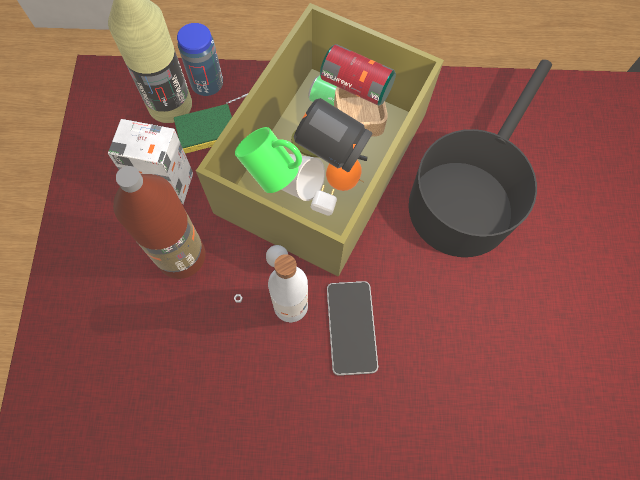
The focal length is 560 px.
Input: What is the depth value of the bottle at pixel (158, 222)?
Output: 30.1in
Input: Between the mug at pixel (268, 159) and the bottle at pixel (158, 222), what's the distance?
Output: 8.2in
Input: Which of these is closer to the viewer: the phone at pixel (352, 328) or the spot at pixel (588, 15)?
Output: the phone at pixel (352, 328)
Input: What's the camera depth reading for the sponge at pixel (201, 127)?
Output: 41.8in
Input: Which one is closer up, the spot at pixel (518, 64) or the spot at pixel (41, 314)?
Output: the spot at pixel (41, 314)
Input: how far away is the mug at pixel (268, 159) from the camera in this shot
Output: 34.6in
